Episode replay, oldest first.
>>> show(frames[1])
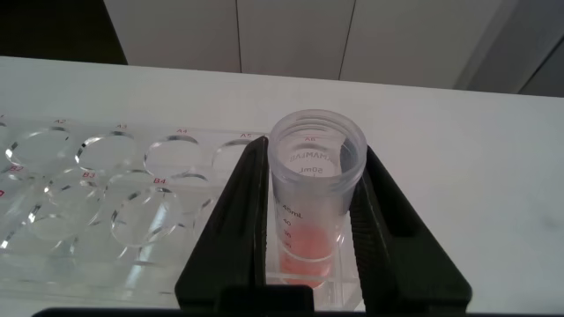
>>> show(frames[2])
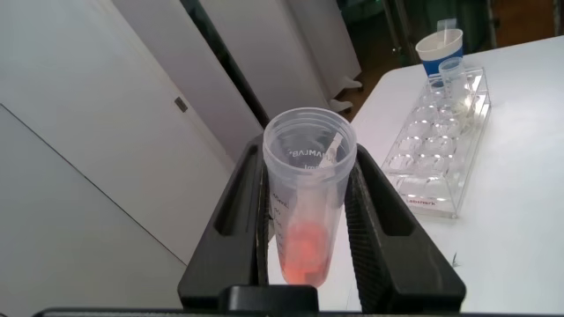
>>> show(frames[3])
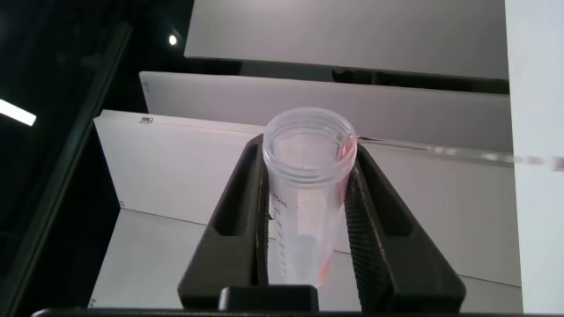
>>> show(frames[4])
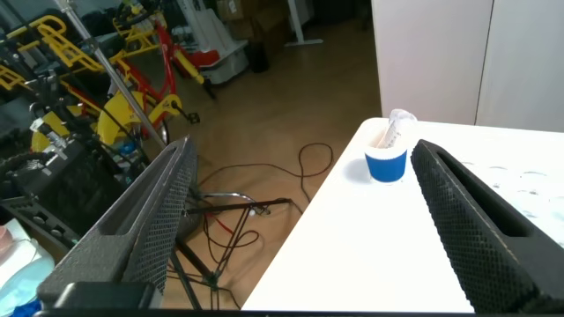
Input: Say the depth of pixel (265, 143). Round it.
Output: Depth: 213 centimeters.
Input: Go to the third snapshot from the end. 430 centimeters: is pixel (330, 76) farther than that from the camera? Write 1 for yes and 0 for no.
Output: 0
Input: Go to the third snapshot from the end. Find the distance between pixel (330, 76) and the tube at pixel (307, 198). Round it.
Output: Roughly 224 centimeters.
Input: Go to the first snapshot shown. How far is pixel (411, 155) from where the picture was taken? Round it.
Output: That's 24 centimeters.
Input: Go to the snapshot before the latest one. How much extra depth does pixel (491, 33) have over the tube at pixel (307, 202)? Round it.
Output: About 117 centimeters further away.
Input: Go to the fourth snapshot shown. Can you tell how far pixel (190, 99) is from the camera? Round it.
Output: I'd say 325 centimeters.
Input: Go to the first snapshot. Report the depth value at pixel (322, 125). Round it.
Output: That's 11 centimeters.
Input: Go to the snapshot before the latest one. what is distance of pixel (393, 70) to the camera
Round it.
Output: Around 136 centimeters.
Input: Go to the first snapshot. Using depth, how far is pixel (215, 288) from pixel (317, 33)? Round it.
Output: Estimated: 82 centimeters.
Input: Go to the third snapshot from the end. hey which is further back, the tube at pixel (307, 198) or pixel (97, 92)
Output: Pixel (97, 92) is the farther one.
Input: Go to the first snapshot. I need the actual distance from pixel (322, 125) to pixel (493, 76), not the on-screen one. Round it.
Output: The distance is about 92 centimeters.
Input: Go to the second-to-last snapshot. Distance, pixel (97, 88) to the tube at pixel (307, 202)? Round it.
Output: About 348 centimeters, straight-line.
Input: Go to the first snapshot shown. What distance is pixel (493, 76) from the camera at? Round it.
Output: Estimated at 78 centimeters.
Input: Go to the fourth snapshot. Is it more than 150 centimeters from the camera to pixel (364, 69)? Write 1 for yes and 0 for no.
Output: 1
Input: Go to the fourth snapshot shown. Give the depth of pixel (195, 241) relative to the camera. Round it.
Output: Pixel (195, 241) sits about 156 centimeters away.
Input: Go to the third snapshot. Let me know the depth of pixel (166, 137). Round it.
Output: About 98 centimeters from the camera.
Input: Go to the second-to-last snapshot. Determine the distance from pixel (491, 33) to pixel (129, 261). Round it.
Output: It comes to 186 centimeters.
